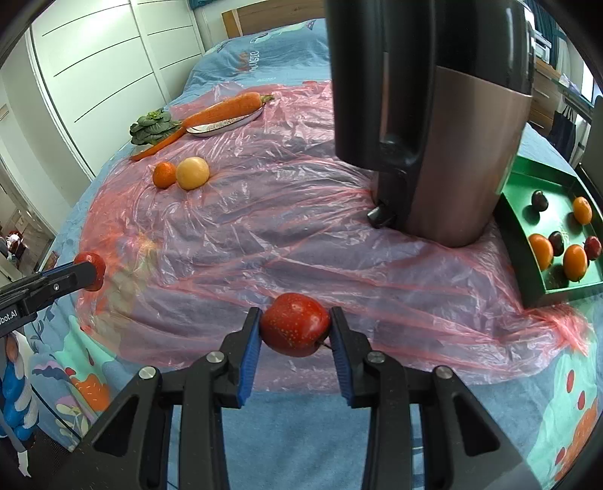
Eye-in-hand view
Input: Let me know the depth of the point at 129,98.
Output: 0.808 meters
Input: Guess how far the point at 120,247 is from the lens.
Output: 0.259 meters
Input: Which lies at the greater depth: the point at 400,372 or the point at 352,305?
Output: the point at 352,305
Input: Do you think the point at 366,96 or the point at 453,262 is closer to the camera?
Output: the point at 366,96
